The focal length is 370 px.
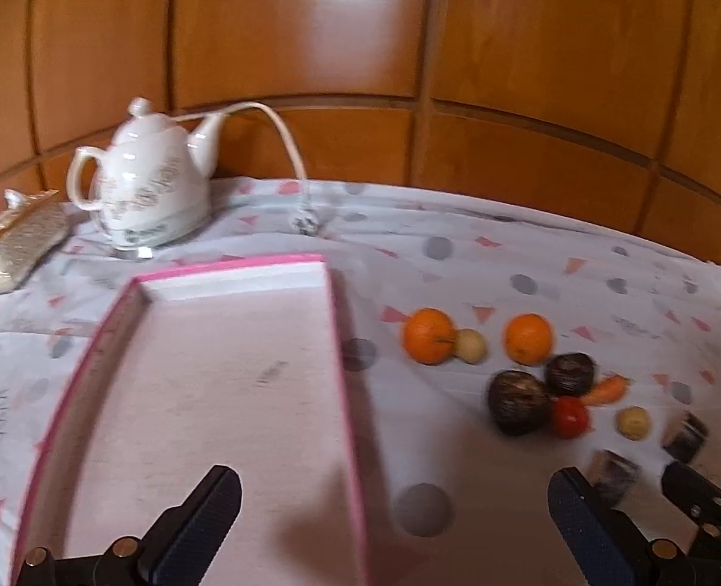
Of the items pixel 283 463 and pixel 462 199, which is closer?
pixel 283 463

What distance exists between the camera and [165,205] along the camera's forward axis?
0.39 m

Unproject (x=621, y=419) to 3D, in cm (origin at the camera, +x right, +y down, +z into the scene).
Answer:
(18.8, 8.4, 20.6)

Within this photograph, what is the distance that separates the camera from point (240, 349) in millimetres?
261

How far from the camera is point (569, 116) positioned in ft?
1.41

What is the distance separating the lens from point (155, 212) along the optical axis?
38.9 cm

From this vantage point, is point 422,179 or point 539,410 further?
point 422,179

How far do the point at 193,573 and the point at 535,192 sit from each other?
578 mm

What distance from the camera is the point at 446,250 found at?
1.288 ft

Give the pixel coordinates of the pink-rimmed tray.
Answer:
(346, 397)

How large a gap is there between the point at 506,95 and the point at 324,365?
1.442 ft

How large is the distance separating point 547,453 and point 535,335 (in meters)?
0.09

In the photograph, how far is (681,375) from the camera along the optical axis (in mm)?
261

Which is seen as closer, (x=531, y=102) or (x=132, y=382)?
(x=132, y=382)

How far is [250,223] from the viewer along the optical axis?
0.46 meters

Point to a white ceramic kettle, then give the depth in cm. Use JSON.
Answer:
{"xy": [148, 181], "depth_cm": 37.0}

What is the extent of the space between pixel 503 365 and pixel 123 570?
0.27 metres

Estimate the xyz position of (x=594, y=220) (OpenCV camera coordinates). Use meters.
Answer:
(0.370, -0.133, 0.504)

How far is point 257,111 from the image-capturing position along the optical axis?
1.597ft

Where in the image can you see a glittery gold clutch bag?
(19, 244)
